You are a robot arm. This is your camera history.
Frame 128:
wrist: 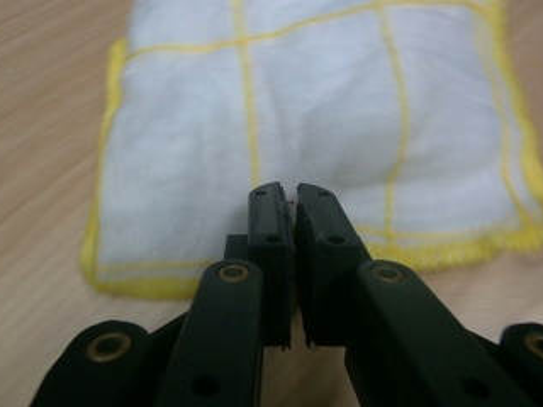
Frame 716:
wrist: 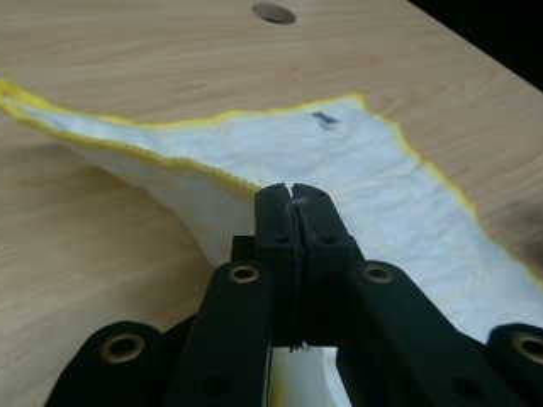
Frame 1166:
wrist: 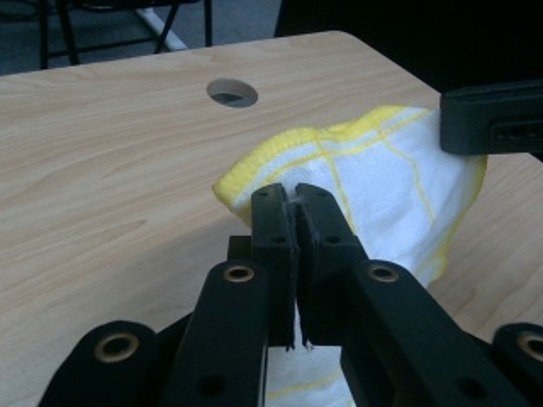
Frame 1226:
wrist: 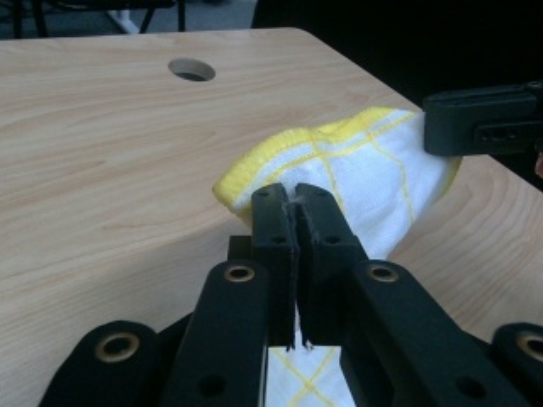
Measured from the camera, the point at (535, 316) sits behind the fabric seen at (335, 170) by 15 cm.
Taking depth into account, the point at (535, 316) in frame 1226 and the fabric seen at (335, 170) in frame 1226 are 25 cm apart.
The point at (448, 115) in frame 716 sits 35 cm from the camera.
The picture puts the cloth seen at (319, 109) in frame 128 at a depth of 12 cm.
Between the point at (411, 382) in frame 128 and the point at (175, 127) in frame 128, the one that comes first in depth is the point at (411, 382) in frame 128.
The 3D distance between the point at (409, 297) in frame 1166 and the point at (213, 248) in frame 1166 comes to 18 cm.
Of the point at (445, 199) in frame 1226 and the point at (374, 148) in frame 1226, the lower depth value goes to the point at (374, 148) in frame 1226.
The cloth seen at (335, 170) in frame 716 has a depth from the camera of 26 cm.
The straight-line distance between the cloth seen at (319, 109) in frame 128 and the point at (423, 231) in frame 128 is 5 cm.
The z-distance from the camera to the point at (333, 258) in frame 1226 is 8 cm.
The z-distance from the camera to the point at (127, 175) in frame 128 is 13 cm.
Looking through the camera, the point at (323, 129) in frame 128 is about 11 cm away.
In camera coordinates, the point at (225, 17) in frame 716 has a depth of 37 cm.
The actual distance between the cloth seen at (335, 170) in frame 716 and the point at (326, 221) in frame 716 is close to 18 cm.
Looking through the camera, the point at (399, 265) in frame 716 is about 22 cm away.
